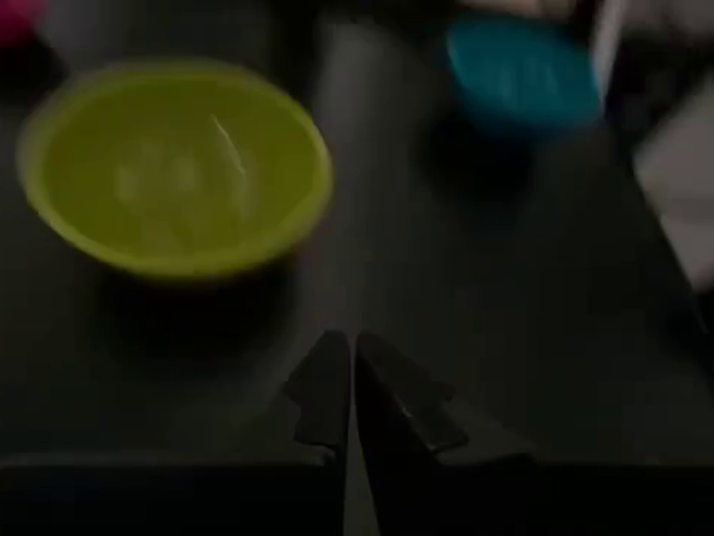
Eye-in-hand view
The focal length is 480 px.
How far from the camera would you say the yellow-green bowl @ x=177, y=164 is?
14.8 in.
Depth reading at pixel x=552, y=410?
13.8 in.
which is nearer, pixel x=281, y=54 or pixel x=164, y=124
Pixel x=164, y=124.
